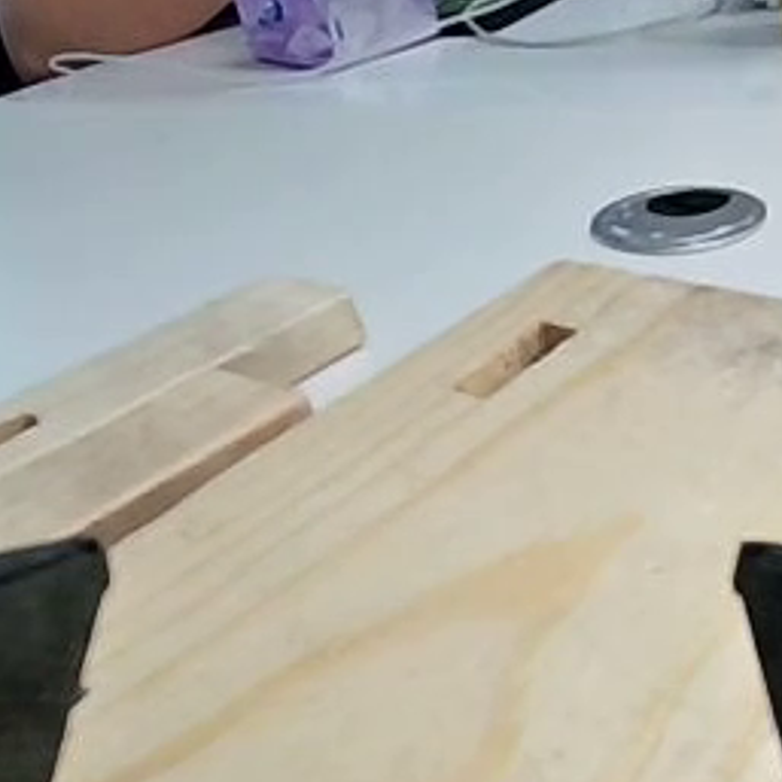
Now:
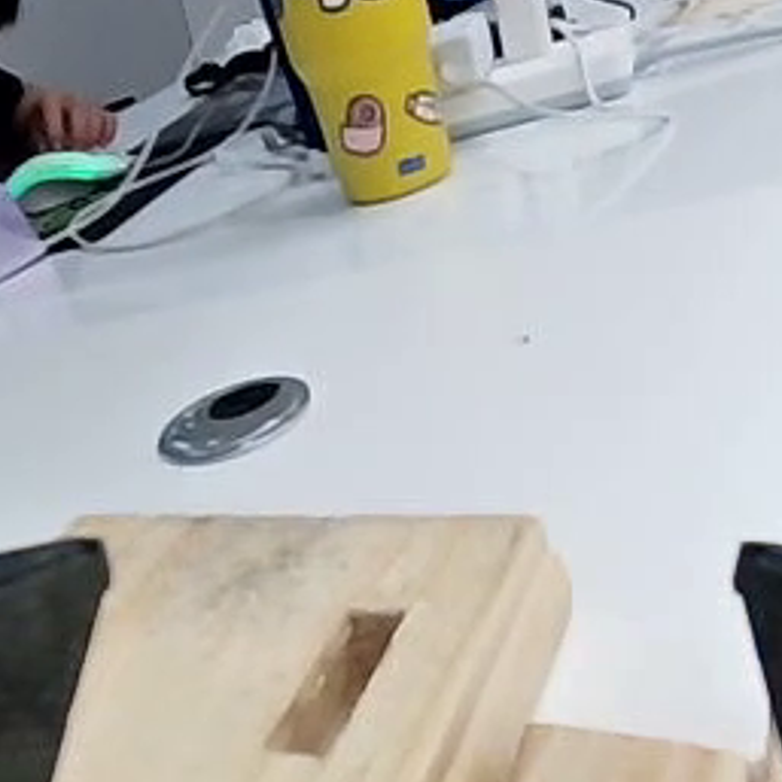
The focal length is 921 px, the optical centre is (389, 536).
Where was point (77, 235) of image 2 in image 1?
[473, 22]
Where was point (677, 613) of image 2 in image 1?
out of view
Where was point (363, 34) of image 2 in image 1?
out of view
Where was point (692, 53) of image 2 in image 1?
out of view
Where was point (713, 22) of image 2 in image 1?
out of view
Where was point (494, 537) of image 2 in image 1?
out of view
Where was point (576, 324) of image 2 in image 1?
out of view
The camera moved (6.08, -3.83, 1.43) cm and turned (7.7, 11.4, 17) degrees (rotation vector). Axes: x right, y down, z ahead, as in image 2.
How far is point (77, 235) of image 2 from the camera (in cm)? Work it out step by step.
Same point in image 1: (473, 22)
Lens distortion: small
Without the rotation = (473, 22) rotated by (-7.7, -11.4, -17) degrees = (162, 190)
Shift in x = 162 - 77 = 85 px
Pixels from centre = 162 - 389 = -227 px
Depth = (focal length * move right - pixels from centre * move ahead) / shift = (921 * 6.08 - (-227) * 1.43) / 85 = (5599.68 - (-324.61)) / 85 = 5924.29 / 85 = 69.7 cm
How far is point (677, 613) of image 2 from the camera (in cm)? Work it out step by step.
Same point in image 1: out of view, so can't triangulate
Estimated depth ≈ 18.8 cm
